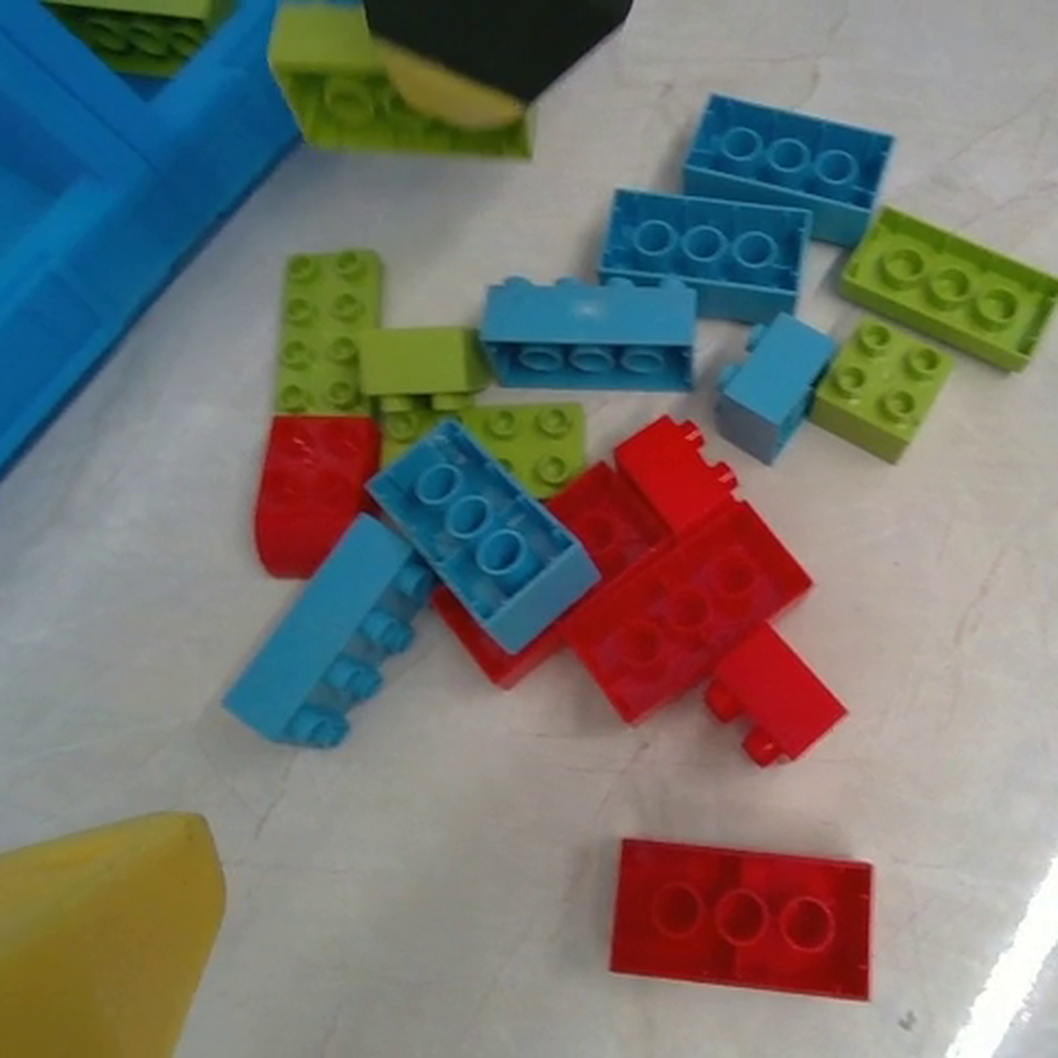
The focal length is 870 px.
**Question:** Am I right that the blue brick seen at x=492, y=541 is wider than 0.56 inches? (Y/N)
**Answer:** Y

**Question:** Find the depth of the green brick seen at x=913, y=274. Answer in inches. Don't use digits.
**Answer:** eleven inches

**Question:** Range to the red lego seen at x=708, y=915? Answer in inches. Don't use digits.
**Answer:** eight inches

